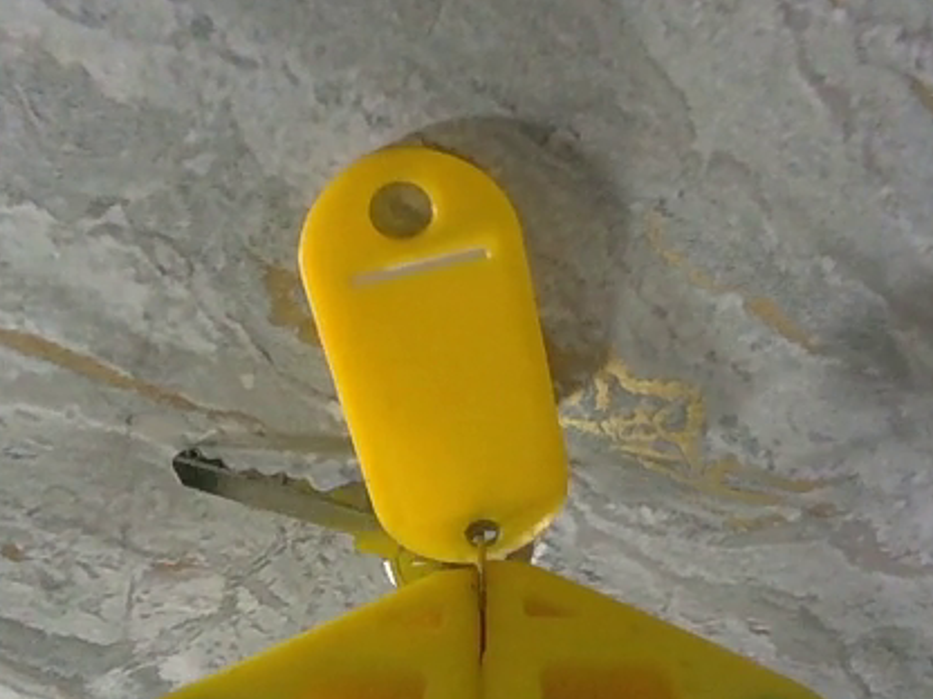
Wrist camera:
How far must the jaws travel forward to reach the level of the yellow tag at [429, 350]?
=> 0.007 m
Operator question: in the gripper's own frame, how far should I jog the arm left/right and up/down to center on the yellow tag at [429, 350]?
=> 0.005 m left, then 0.028 m up
